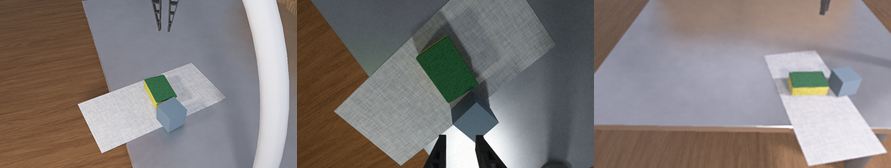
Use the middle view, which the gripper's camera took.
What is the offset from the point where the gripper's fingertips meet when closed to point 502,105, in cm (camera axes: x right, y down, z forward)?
(12.0, 0.7, 28.2)

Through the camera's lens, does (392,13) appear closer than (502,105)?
Yes

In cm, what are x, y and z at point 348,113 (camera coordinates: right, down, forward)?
(-21.9, 6.7, 40.1)

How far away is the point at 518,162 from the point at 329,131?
1.259 metres

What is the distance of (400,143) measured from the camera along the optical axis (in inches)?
16.93

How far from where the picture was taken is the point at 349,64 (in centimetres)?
108.2

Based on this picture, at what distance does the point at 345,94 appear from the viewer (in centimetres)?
114.4

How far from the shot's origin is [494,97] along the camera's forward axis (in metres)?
0.400

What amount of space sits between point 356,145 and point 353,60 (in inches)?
24.46

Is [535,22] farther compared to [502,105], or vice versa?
[502,105]

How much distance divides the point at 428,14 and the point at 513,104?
0.270 m

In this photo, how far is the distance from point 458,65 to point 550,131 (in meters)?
0.295

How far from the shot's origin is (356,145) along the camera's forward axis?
126.6 cm

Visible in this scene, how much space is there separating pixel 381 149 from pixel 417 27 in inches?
11.84

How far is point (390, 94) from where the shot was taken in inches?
15.33

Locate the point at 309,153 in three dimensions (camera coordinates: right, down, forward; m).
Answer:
(-0.980, 0.498, 1.277)

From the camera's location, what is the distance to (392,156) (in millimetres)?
442

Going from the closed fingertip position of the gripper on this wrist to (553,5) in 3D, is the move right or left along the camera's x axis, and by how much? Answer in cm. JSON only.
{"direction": "right", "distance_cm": 19.9}

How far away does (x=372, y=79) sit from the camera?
1.237 ft

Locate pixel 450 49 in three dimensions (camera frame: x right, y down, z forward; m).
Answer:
(0.009, -0.063, 0.322)

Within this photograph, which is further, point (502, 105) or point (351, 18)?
point (502, 105)

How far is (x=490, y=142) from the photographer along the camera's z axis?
43.8 cm

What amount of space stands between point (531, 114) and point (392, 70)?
33.2 centimetres

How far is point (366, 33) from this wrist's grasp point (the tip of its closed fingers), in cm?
31.4
